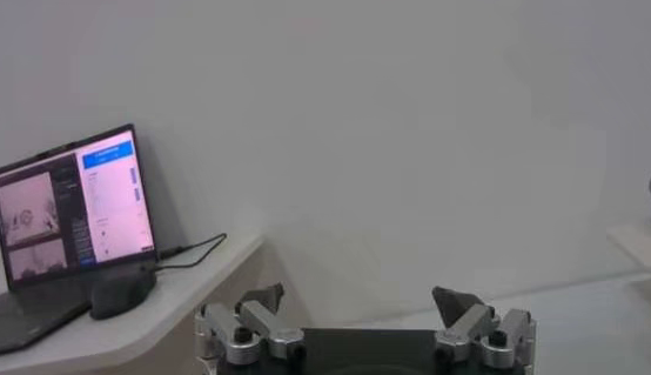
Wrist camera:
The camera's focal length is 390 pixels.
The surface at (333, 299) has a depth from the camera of 694 millimetres.
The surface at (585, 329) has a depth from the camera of 487 millimetres.
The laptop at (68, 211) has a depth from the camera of 737 millimetres.
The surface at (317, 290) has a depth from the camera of 698 millimetres.
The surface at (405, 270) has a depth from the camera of 651 millimetres.
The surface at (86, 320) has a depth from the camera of 500 millimetres.
